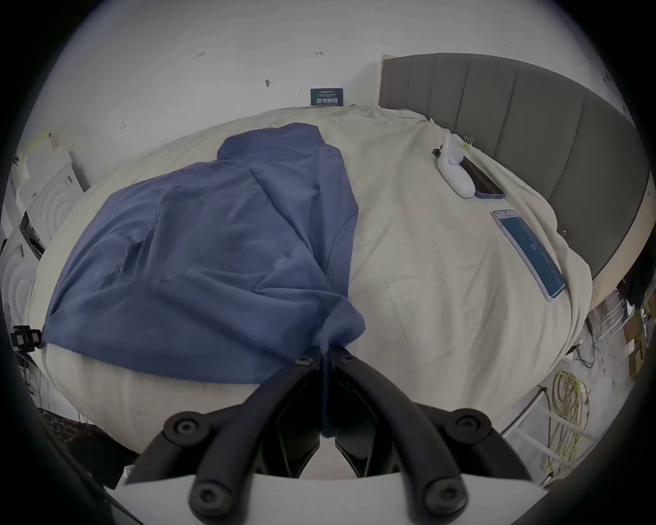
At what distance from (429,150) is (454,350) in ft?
1.26

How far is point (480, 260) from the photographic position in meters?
0.16

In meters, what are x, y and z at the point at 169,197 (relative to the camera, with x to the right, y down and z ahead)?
(-0.211, -0.087, 0.193)

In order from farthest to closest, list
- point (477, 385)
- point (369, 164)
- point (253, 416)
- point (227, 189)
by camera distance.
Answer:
1. point (369, 164)
2. point (227, 189)
3. point (477, 385)
4. point (253, 416)

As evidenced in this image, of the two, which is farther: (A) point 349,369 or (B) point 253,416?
(A) point 349,369

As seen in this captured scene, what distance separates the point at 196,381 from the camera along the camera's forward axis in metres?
0.11

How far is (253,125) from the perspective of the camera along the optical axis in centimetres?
52.5

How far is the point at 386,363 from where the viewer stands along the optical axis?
0.395ft

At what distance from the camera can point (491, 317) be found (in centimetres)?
13.1

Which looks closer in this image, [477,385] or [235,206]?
[477,385]

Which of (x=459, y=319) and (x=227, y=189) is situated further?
(x=227, y=189)

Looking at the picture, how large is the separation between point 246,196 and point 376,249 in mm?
160

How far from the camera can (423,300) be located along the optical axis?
0.14 metres

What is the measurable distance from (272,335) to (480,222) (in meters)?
0.27

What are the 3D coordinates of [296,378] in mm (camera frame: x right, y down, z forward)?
(-13, 48, 71)

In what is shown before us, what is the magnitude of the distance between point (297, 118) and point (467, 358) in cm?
72.4

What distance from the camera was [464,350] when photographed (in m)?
0.12

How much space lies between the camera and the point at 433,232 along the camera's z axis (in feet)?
0.61

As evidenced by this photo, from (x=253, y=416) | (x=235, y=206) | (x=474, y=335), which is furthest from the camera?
(x=235, y=206)

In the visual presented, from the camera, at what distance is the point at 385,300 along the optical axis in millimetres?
146

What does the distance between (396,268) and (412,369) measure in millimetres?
84

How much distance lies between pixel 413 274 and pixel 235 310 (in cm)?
14.6

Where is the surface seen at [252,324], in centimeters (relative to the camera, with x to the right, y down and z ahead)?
(-5.2, 4.2, 12.4)
